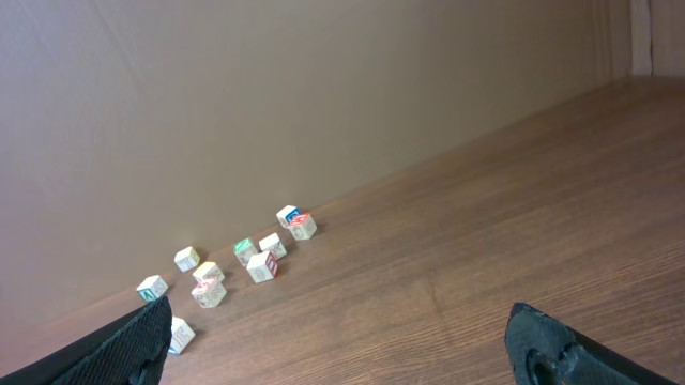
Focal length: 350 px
Compare the depth of pixel (x=72, y=24) and pixel (x=183, y=268). Which is farther?
Pixel (x=183, y=268).
What's the depth of pixel (x=314, y=37) in this frame?
Around 0.535 m.
What's the distance from my viewpoint to pixel (x=76, y=25)?
Around 0.498 m.
Is pixel (x=604, y=29) more distant from the camera than 0.2 m? (yes/no)
Yes.
Report the depth value at pixel (x=521, y=86).
Around 0.597 m.
Let me know whether pixel (x=29, y=37) is farther from the camera than 0.33 m. (yes/no)
Yes.
